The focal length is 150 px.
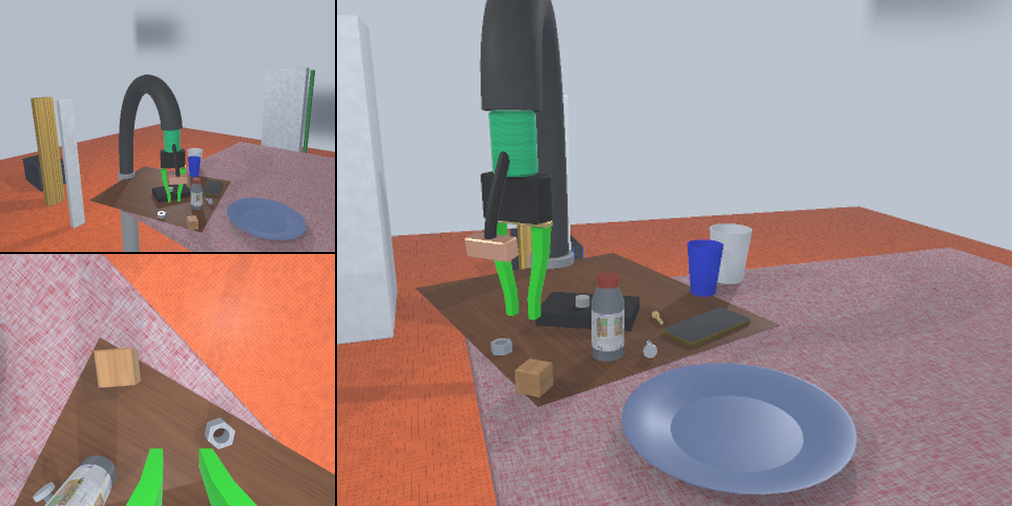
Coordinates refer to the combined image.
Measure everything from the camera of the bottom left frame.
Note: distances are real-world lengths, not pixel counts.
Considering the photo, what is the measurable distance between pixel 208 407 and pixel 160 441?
0.217ft

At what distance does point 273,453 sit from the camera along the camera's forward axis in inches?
6.75

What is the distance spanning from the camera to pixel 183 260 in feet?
3.360

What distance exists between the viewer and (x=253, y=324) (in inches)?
42.06

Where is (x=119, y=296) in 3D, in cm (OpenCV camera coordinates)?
(-4.8, -8.4, 15.4)

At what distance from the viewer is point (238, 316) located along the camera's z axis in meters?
1.063

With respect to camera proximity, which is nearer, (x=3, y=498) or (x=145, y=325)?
(x=145, y=325)

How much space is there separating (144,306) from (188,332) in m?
0.972

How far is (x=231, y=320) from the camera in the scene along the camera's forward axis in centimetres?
106.6

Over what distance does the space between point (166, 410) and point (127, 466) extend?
0.081 m

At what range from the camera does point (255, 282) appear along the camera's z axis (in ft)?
3.407

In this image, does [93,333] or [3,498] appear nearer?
[93,333]

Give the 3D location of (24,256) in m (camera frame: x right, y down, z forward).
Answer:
(-0.142, -0.121, 0.150)

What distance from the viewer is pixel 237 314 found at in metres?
1.062

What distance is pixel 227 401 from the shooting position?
16.6 cm

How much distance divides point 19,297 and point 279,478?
343mm
